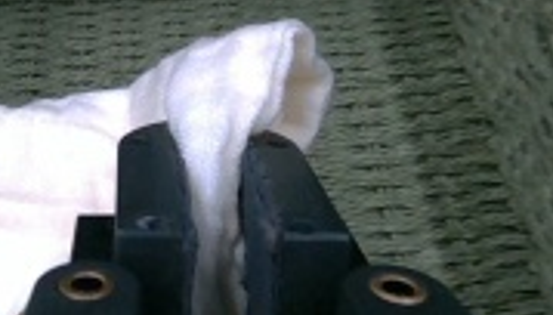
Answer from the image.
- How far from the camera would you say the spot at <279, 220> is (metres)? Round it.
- 0.08 m
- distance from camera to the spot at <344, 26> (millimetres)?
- 357 mm
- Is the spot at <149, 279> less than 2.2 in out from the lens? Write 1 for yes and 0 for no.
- 0
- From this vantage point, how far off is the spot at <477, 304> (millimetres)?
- 292 mm
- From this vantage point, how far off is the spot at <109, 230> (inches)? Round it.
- 3 in
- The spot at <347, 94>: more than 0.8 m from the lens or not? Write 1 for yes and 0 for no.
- 0
